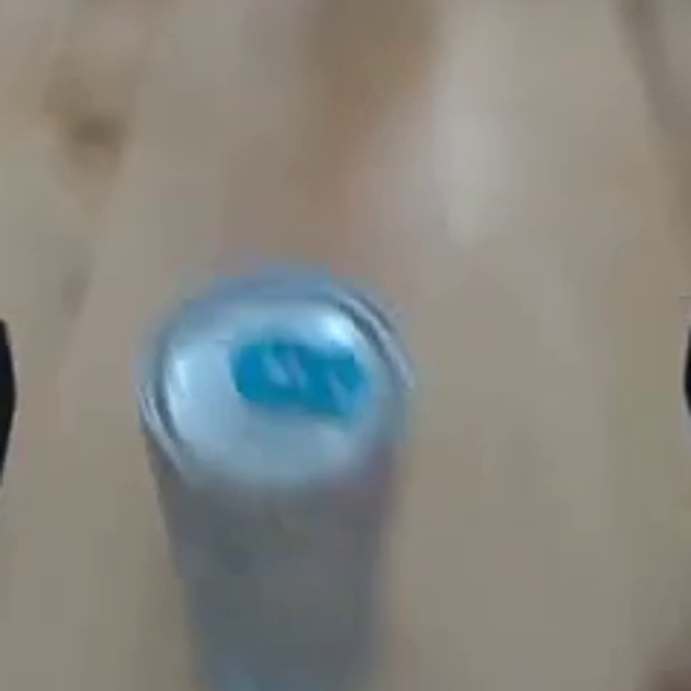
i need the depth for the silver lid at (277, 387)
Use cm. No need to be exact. Approx. 18 centimeters
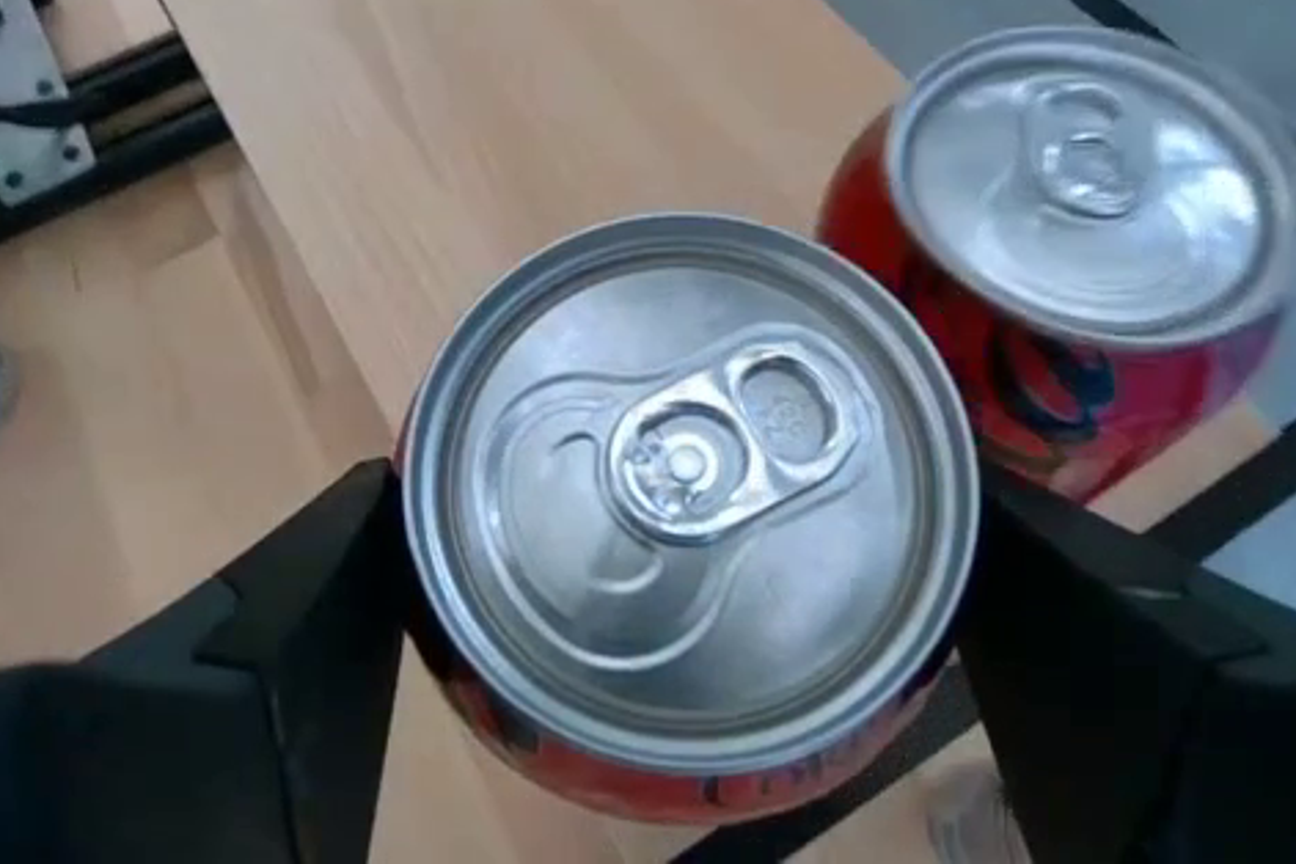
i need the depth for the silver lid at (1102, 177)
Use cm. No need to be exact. Approx. 12 centimeters
